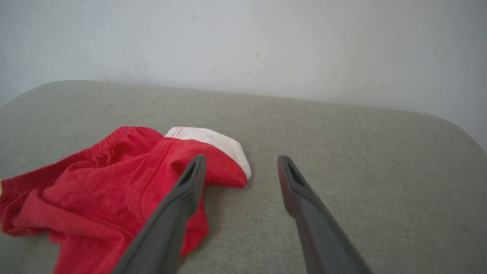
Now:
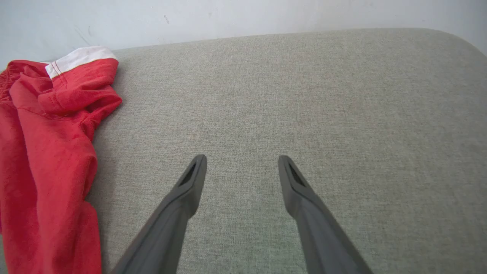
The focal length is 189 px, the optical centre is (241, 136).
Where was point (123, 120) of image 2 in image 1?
hidden
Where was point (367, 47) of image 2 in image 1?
[380, 127]
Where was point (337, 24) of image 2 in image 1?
[355, 98]
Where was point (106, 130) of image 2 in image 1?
hidden
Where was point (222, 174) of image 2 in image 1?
[260, 217]
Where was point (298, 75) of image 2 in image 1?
[324, 142]
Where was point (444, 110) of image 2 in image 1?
[441, 192]
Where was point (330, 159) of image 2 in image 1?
[347, 219]
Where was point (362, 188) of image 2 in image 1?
[372, 248]
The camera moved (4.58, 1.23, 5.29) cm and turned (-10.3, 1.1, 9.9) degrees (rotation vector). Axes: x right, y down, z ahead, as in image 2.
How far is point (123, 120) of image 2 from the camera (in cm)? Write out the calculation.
In image 1: hidden, so can't triangulate
Depth ≈ 22.0 cm
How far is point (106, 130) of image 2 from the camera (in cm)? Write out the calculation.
In image 1: hidden, so can't triangulate
Depth ≈ 21.4 cm
